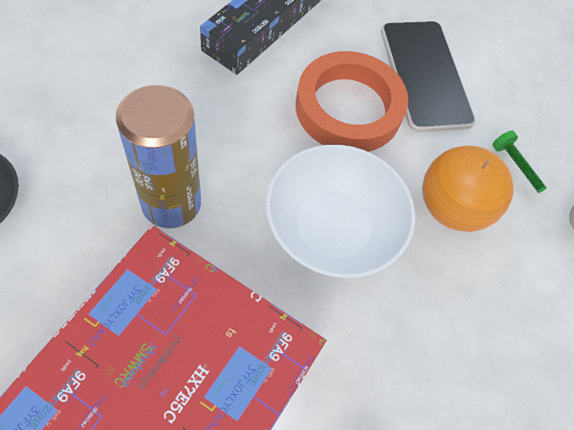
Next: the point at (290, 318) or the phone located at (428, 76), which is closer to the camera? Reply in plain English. Of the point at (290, 318) and the phone located at (428, 76), the one in front from the camera's view is the point at (290, 318).
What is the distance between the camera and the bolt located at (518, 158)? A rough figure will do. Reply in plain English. The distance between the camera and the bolt located at (518, 158) comes out to 54 cm.
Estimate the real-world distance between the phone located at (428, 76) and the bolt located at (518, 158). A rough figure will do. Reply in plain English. The phone located at (428, 76) and the bolt located at (518, 158) sit about 13 cm from each other.
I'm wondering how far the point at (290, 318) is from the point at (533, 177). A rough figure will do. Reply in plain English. The distance from the point at (533, 177) to the point at (290, 318) is 29 cm.
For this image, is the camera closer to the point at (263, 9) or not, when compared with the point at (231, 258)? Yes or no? No.
